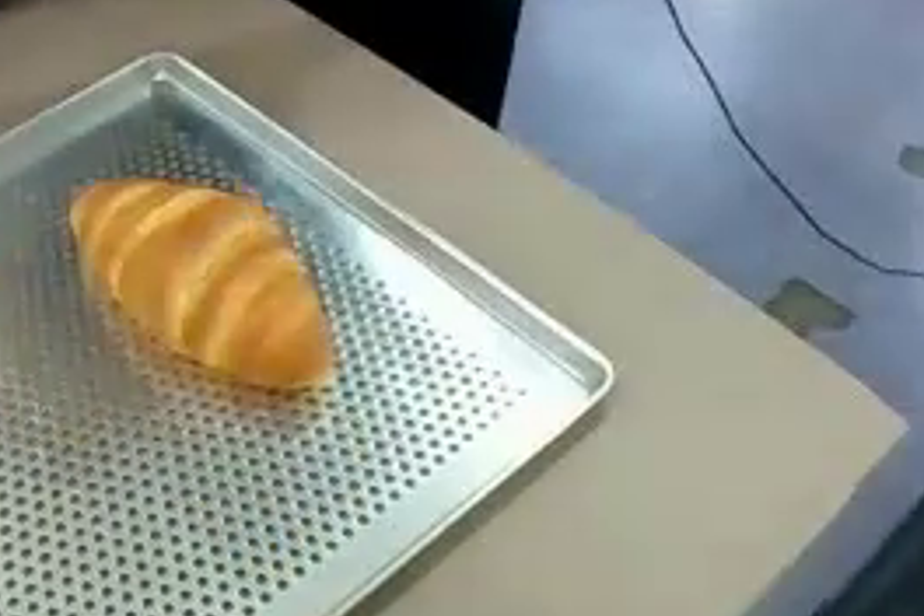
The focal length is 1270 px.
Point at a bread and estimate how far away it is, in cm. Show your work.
Pixel: (208, 274)
Opposite edges: (168, 347), (249, 200)
Size in the image = √((249 − 168)² + (347 − 200)²) = 168 px
Real size ≈ 6.9 cm
Distance from the camera = focal length × real size / size in the image = 1270 × 6.9 / 168 = 52.2 cm
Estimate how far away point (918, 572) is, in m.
1.181
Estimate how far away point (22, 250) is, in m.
0.551
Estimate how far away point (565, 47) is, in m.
2.095
